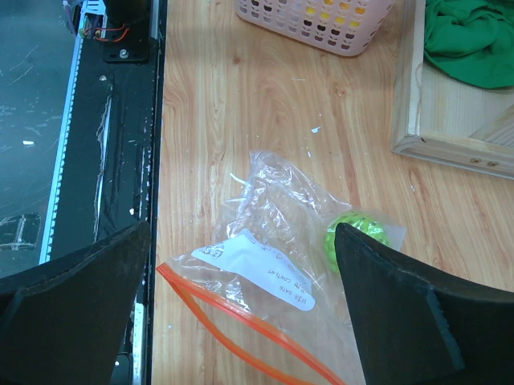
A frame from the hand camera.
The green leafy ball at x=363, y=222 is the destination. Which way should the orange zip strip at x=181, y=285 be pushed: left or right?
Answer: right
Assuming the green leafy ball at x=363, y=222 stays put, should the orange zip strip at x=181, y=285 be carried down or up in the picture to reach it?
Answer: up
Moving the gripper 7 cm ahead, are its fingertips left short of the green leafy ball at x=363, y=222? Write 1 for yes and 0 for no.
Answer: 1
